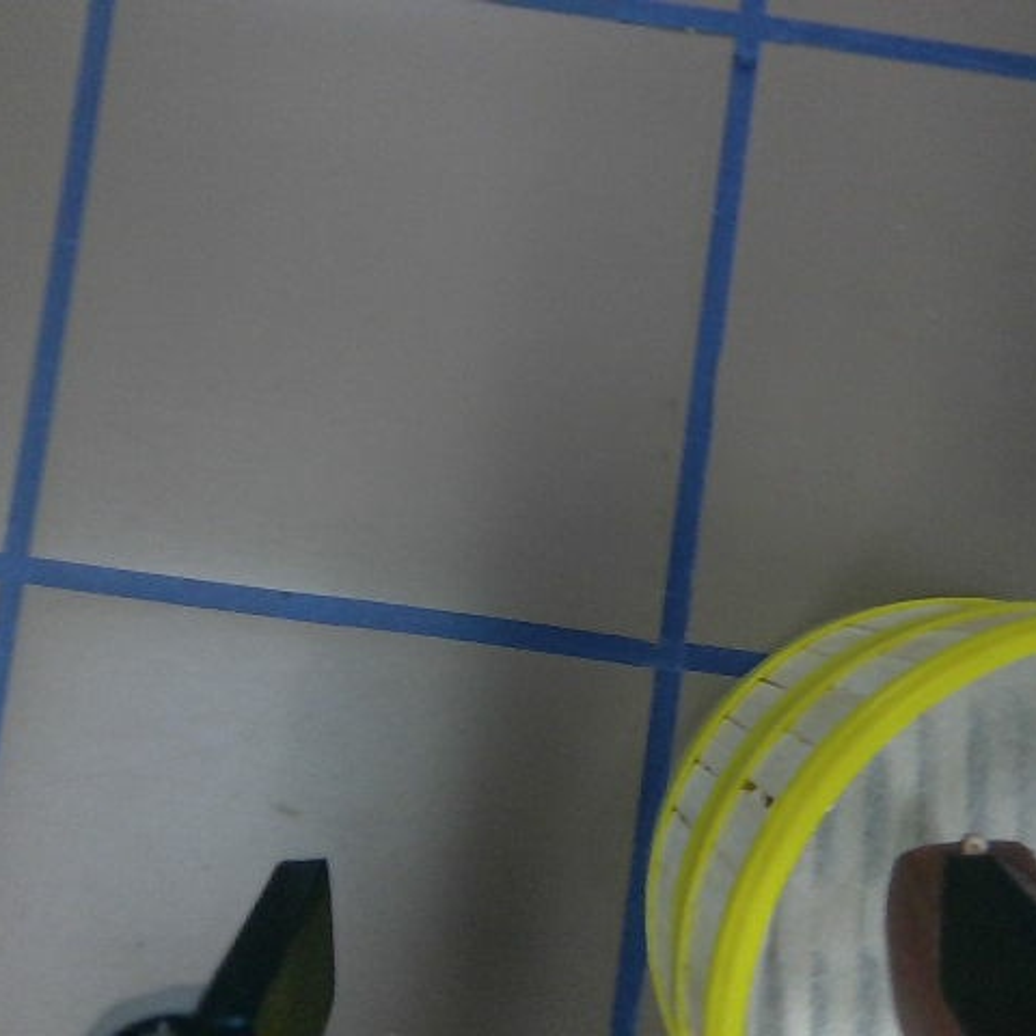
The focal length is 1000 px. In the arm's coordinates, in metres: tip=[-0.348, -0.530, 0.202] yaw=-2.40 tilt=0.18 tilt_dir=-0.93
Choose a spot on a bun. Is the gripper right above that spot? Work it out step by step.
Bun: pixel (918, 929)
Where the gripper would land: (577, 717)
Error right in the picture ≈ 0.080 m
Error up in the picture ≈ -0.040 m
Picture right, in the arm's axes = (cos(yaw), sin(yaw)) = (cos(-2.40), sin(-2.40)) = (-0.737, -0.675)
Picture up, in the arm's axes = (-sin(yaw), cos(yaw)) = (0.675, -0.737)
Move = error right × picture right + error up × picture up = 0.080 × (-0.737, -0.675) + (-0.040) × (0.675, -0.737) = (-0.086, -0.025) m
New position = tip + move = (-0.348, -0.530) + (-0.086, -0.025) = (-0.434, -0.555) m
Distance to move = √((-0.086)² + (-0.025)²) = 0.090 m
Lined up (within 0.02 m)? 0.090 ≥ 0.02, so no
